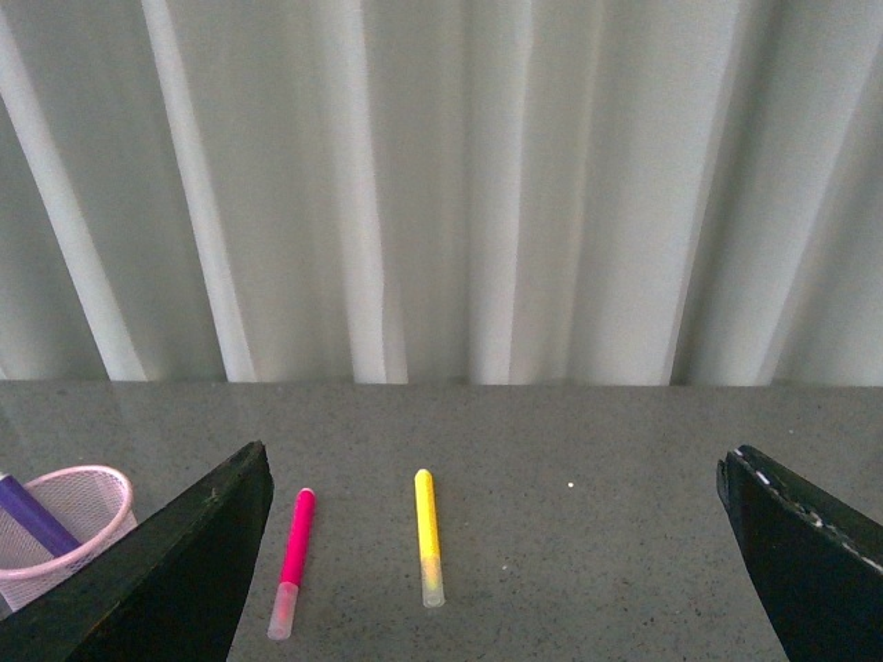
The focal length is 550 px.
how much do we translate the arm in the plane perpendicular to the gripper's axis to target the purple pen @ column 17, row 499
Left by 10.9 inches and down by 7.5 inches.
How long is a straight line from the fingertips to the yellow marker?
Around 14.4 inches.
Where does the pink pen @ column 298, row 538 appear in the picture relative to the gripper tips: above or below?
Below.
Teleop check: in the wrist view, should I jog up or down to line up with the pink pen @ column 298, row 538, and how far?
Down by 11.2 inches.
